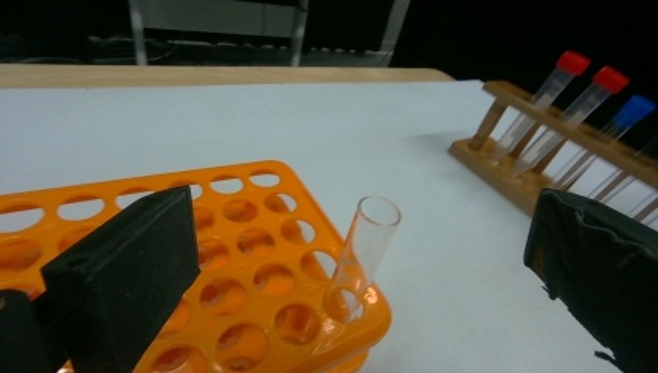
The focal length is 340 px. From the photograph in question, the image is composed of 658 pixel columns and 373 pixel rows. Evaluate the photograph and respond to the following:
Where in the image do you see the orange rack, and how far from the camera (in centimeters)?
(235,264), 15.3 centimeters

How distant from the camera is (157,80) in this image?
0.391 m

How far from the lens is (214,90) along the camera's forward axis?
367 mm

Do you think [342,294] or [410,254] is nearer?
[342,294]

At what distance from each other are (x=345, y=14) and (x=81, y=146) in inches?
93.30

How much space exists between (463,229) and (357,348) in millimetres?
179

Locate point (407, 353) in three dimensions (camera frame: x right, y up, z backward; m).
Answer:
(0.044, -0.093, -0.187)

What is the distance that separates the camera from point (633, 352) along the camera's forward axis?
6.0 cm

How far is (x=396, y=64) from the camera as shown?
1580 millimetres

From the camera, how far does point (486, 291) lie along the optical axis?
0.772 ft

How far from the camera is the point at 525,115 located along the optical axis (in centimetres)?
31.1

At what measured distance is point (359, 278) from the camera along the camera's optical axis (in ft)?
0.424

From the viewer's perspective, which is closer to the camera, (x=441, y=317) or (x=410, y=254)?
(x=441, y=317)

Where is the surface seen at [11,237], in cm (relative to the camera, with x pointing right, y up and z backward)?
(-13.2, -2.1, -13.9)

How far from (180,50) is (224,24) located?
436 millimetres

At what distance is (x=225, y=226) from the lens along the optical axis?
16.8 cm

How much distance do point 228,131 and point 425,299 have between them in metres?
0.222

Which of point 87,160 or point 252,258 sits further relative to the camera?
point 87,160

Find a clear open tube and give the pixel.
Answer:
(360, 254)
